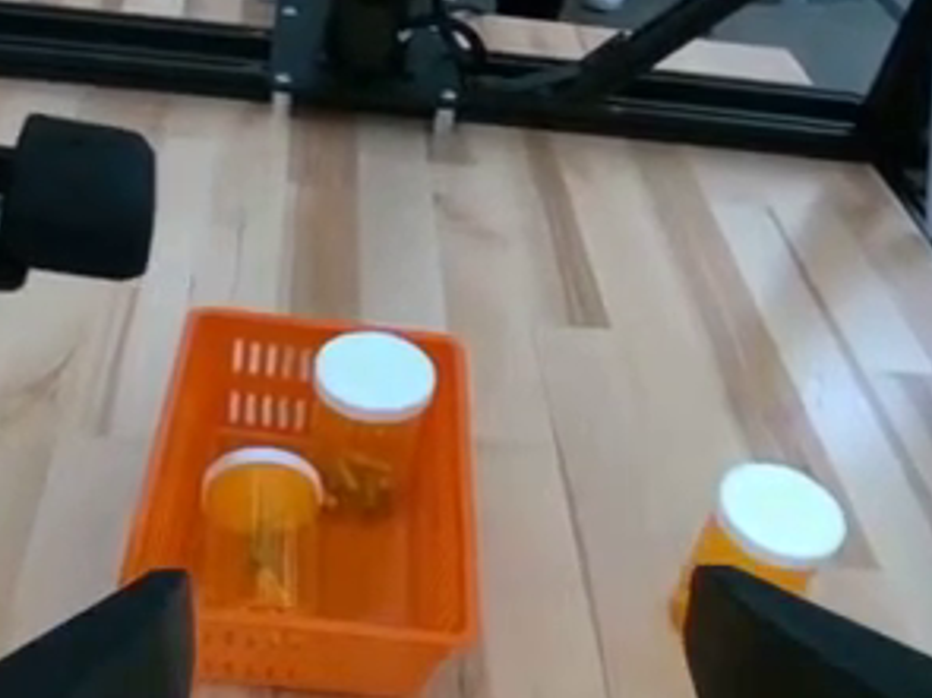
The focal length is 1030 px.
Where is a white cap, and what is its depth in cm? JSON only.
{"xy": [374, 374], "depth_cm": 38.3}
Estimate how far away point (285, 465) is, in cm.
37.5
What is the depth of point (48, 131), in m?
0.285
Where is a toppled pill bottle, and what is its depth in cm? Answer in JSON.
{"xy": [263, 487], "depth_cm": 37.3}
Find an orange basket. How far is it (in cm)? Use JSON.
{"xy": [241, 342], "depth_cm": 42.1}
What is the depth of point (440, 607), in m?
0.352
